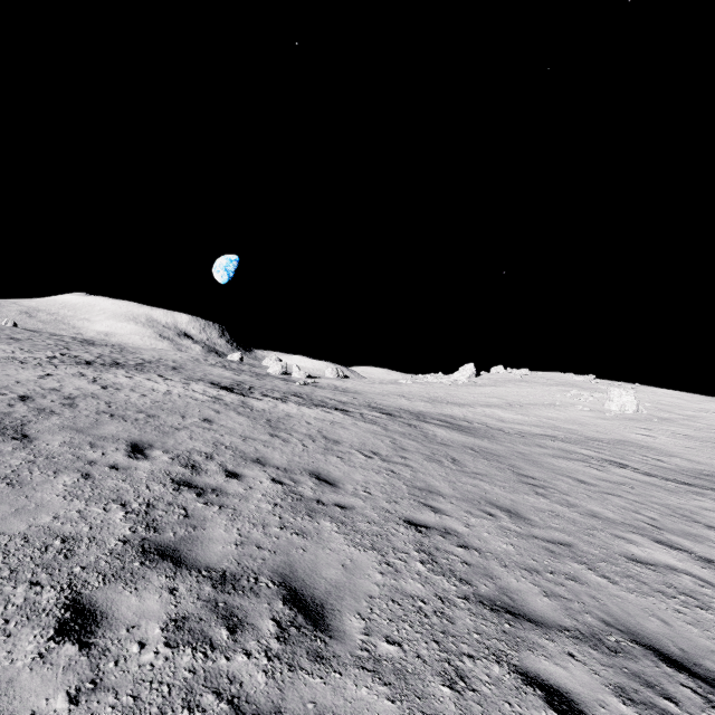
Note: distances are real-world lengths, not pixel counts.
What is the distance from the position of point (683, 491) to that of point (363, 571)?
14.4 metres

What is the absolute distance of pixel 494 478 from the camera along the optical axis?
34.6 ft

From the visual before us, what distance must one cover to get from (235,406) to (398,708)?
14.0 metres

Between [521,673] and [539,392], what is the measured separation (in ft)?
150

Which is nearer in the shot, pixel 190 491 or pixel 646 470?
pixel 190 491

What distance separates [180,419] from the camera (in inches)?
435

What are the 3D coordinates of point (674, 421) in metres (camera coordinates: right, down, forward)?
(28.05, 5.69, 31.66)

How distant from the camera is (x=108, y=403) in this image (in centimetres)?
1142

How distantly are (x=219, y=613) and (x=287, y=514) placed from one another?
241cm

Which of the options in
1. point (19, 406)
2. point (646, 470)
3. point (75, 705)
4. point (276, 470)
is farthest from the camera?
point (646, 470)

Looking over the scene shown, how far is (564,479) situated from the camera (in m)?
11.9

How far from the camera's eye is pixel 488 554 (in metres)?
5.66

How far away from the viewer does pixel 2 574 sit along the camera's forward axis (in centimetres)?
332

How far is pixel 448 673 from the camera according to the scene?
3172 millimetres

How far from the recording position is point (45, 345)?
102 ft

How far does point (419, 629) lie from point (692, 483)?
16.8 metres

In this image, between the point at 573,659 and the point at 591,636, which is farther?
the point at 591,636

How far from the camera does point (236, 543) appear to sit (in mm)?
4633

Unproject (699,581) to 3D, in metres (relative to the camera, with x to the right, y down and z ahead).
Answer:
(5.83, 3.81, 6.08)

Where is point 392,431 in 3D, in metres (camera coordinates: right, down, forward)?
(1.56, 3.29, 15.85)

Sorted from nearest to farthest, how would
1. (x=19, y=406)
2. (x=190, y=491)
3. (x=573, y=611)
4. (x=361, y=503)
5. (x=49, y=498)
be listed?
(x=573, y=611) → (x=49, y=498) → (x=190, y=491) → (x=361, y=503) → (x=19, y=406)

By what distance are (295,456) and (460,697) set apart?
22.3ft
